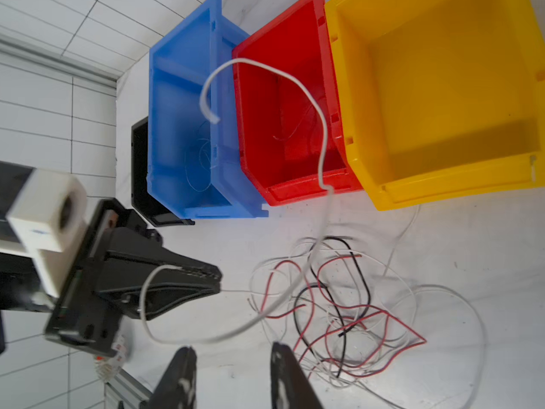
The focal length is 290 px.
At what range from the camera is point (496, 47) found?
260mm

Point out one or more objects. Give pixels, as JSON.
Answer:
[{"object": "white cable", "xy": [323, 140]}]

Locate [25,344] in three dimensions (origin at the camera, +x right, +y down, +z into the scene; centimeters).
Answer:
(-55.8, 29.5, 58.2)

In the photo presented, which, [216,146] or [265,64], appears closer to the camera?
[216,146]

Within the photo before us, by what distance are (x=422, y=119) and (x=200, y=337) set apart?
43.9 cm

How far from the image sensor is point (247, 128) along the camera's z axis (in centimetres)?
33.0

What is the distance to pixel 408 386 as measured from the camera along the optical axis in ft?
0.973

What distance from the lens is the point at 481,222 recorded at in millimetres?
267

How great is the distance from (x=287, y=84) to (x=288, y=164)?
100mm

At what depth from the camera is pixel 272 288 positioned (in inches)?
15.66

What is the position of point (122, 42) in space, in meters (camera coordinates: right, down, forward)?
(-0.357, -0.359, 0.630)

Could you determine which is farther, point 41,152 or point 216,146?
point 41,152

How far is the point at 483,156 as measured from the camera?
26.5 centimetres

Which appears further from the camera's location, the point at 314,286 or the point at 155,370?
the point at 155,370

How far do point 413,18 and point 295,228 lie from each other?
0.237m

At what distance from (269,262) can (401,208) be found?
0.580ft

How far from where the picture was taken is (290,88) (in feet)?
1.252

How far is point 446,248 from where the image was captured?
0.281 metres
